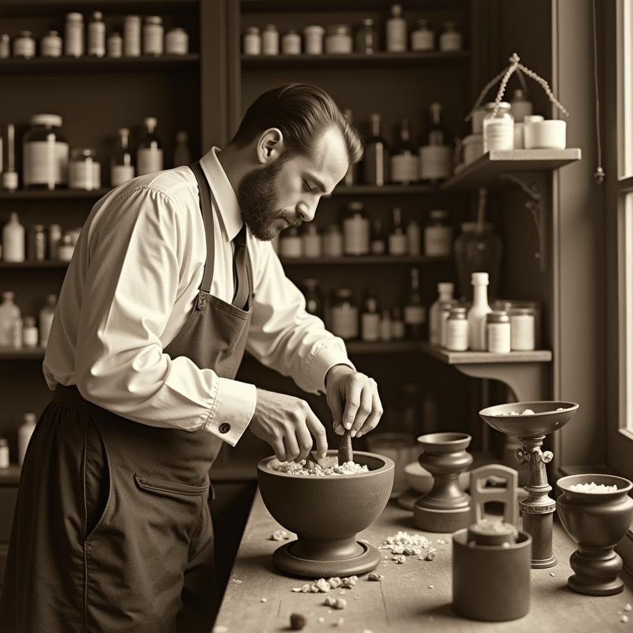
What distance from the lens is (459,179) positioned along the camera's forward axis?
2645 millimetres

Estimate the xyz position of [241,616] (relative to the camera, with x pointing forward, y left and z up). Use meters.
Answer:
(1.41, 0.13, -0.52)

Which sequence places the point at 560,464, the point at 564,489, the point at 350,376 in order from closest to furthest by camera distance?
1. the point at 564,489
2. the point at 350,376
3. the point at 560,464

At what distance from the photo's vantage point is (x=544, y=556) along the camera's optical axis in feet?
5.30

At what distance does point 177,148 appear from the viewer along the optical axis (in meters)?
3.06

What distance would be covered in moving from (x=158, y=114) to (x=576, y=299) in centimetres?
185

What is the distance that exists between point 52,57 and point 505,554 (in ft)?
8.23

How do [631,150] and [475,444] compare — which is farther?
[475,444]

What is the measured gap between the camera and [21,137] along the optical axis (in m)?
3.21

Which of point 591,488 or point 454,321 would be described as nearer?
point 591,488

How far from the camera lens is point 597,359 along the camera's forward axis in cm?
219

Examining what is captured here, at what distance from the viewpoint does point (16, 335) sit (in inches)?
121

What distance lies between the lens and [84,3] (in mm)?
3008

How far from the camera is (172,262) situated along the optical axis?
163cm

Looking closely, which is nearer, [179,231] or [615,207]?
[179,231]

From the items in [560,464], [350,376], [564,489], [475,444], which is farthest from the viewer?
[475,444]

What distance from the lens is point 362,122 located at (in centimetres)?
320

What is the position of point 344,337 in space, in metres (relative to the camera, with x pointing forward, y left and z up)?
(3.09, -0.11, -0.08)

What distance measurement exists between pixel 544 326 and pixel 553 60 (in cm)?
72

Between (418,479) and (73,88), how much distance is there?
83.1 inches

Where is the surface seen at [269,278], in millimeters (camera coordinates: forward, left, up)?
(2122, 123, 99)

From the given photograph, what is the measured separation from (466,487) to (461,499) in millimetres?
314

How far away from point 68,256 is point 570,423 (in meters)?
1.92
